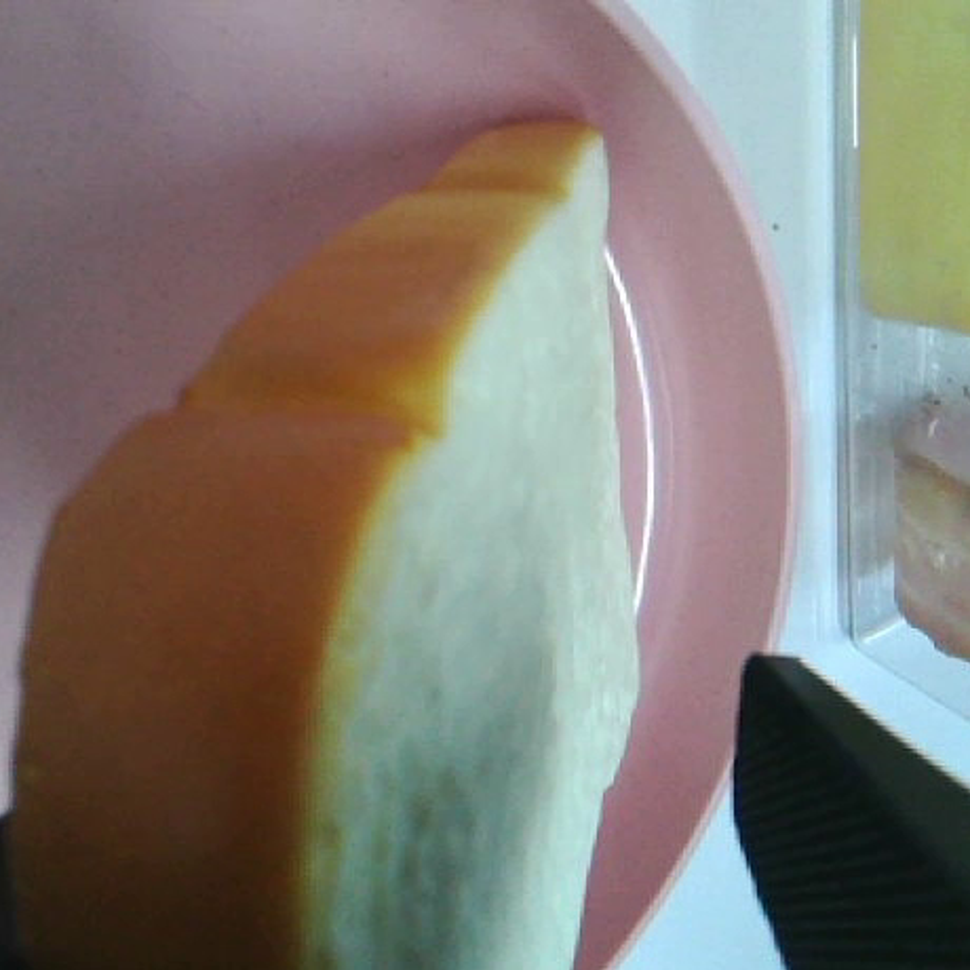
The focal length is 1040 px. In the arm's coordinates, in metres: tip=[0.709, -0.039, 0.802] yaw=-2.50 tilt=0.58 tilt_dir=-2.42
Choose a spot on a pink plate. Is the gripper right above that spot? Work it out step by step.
Pink plate: at (64, 184)
Going straight down, the gripper lands at: (277, 556)
Error right in the picture ≈ -0.026 m
Error up in the picture ≈ 0.058 m
Picture right, in the arm's axes = (cos(yaw), sin(yaw)) = (cos(-2.50), sin(-2.50)) = (-0.801, -0.598)
Picture up, in the arm's axes = (-sin(yaw), cos(yaw)) = (0.598, -0.801)
Move = error right × picture right + error up × picture up = -0.026 × (-0.801, -0.598) + 0.058 × (0.598, -0.801) = (0.056, -0.031) m
New position = tip + move = (0.709, -0.039) + (0.056, -0.031) = (0.765, -0.070) m
Length of the move = √(0.056² + (-0.031)²) = 0.064 m
Lined up (within 0.02 m)? 0.064 ≥ 0.02, so no
